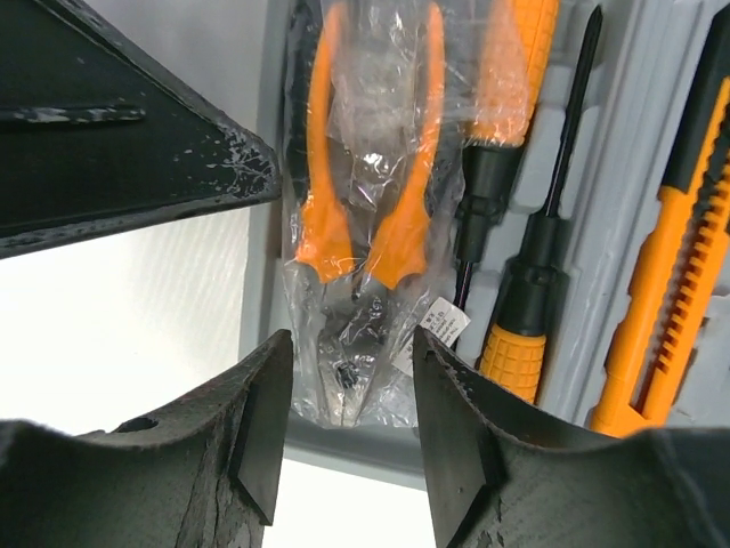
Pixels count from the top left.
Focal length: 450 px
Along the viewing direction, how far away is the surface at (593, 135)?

142 mm

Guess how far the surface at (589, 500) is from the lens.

43 mm

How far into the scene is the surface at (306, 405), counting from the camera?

179 mm

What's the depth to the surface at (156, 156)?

100 mm

